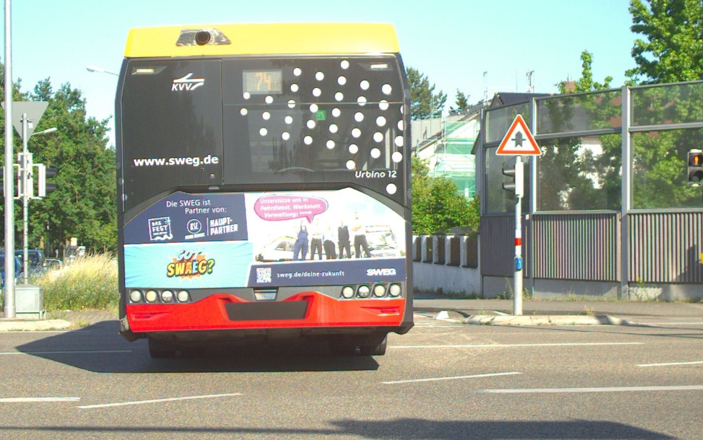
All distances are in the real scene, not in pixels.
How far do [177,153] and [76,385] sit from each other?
7.06ft

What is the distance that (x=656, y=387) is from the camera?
13805mm

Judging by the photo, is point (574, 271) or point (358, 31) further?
point (574, 271)

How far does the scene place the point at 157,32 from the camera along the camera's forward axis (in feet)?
45.9

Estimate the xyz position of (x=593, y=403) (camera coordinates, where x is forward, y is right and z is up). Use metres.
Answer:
(12.91, 1.87, -1.41)

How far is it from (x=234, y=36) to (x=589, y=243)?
30583 mm

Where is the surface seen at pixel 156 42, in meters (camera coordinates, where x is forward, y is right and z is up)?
(13.95, -1.63, 1.47)

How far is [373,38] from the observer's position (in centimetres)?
1400

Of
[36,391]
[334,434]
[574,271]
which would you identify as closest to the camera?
[334,434]

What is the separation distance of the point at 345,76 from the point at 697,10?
30.6m

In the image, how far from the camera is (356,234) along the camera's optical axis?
1396cm

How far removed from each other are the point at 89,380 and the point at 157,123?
2372 millimetres

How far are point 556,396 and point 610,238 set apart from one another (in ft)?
98.4

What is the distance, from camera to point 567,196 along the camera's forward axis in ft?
148

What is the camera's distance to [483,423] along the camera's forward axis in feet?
37.9

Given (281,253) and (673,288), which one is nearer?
(281,253)

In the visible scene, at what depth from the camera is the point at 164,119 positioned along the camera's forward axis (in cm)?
1387

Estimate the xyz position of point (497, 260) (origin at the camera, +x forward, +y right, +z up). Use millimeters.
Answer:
(49156, 4286, -1177)

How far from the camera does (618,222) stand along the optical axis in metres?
42.7

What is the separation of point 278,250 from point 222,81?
1477 millimetres

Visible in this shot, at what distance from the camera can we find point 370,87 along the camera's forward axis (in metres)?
14.0

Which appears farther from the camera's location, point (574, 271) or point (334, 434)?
point (574, 271)

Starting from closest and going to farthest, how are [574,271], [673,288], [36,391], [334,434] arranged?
[334,434]
[36,391]
[673,288]
[574,271]
